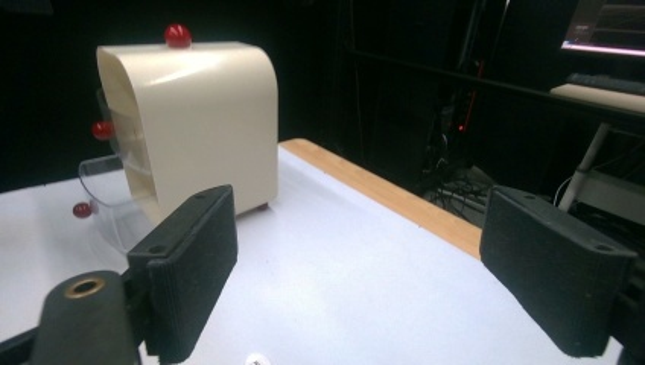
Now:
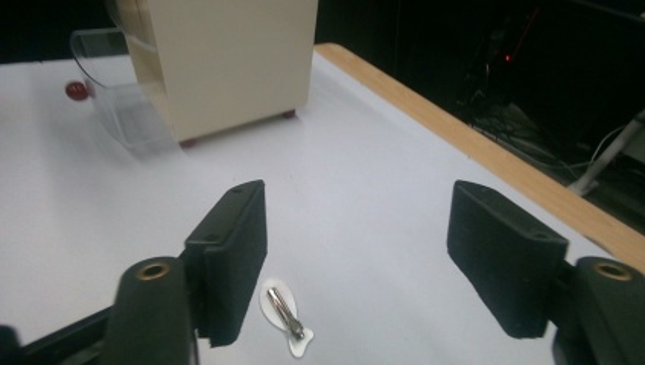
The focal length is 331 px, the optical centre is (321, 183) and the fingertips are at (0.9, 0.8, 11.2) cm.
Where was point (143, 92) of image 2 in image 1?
[136, 201]
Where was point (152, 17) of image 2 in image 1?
[147, 141]
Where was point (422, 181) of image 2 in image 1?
[380, 252]
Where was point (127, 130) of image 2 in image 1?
[122, 236]
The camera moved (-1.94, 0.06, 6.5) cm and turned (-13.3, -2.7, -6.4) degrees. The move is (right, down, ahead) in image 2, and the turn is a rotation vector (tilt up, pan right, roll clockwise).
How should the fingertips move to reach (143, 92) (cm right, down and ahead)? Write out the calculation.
In image 1: (136, 201)
Lens distortion: small, but there's too little parallax to triangulate reliably
Depth by eye ≈ 27.0 cm
Right of the camera = (x − centre x) × depth / focal length = (143 − 321) × 27.0 / 331 = -14.5 cm
Down from the camera = (y − centre y) × depth / focal length = (92 − 183) × 27.0 / 331 = -7.4 cm
Offset = (right, down, depth) − fingertips = (-14.5, -7.4, 27.0) − (0.9, 0.8, 11.2) = (-15.4, -8.2, 15.8) cm
Would closing now pinch that exact spot? no
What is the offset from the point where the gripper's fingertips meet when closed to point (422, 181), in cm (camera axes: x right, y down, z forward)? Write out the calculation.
In image 1: (380, 252)
Lens distortion: small
With the camera's turn undone = (380, 252) rotated by (13.3, 2.7, 6.4) degrees = (391, 181)
Parallax in x = 391 − 422 = -31 px
Pixels from centre = 391 − 321 = 70 px
Depth = (focal length × move right − pixels from centre × move ahead) / parallax = (331 × (-1.94) − 70 × 6.5) / (-31) = (-642.14 − 455) / (-31) = -1097.14 / (-31) = 35.4 cm
Right of the camera = (x − centre x) × depth / focal length = (422 − 321) × 35.4 / 331 = 10.8 cm
Down from the camera = (y − centre y) × depth / focal length = (181 − 183) × 35.4 / 331 = -0.2 cm
Offset = (right, down, depth) − fingertips = (10.8, -0.2, 35.4) − (0.9, 0.8, 11.2) = (9.9, -1.0, 24.2) cm
Would closing now pinch that exact spot? no
